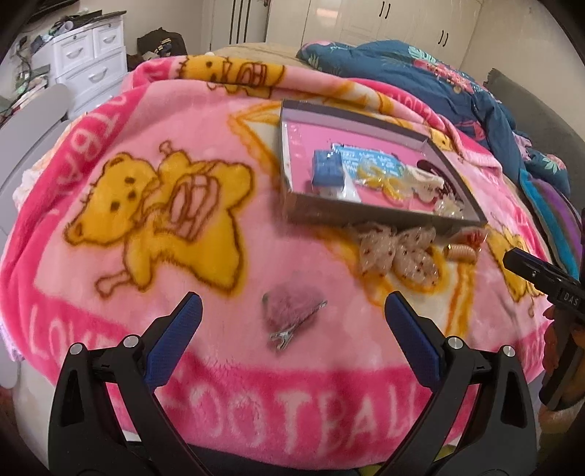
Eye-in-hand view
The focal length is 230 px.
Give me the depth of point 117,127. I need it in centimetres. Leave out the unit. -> 21.7
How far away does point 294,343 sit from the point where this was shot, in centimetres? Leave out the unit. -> 14.7
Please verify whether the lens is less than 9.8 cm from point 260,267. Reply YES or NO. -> NO.
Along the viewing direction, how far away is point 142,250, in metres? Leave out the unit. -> 0.164
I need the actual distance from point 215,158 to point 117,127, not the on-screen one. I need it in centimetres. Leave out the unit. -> 16.3
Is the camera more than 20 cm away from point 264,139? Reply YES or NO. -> YES.
